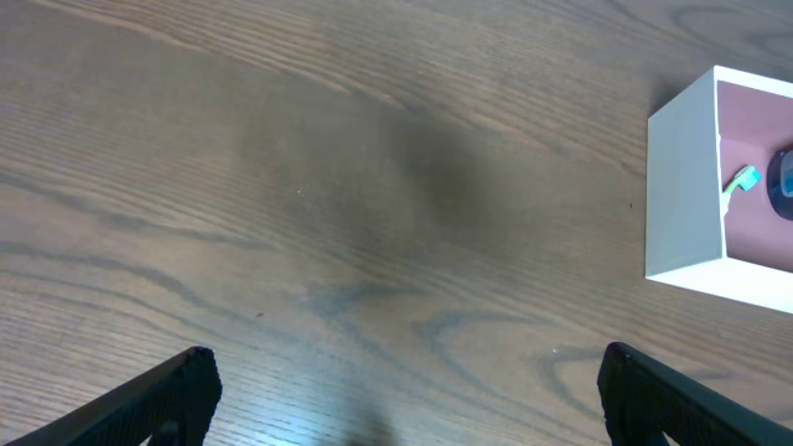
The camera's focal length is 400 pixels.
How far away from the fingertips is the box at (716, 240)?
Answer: 34.0 cm
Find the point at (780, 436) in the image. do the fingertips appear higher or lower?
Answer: higher
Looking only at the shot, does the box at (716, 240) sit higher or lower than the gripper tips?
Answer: higher
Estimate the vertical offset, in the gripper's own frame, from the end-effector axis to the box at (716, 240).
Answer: 8.1 cm down
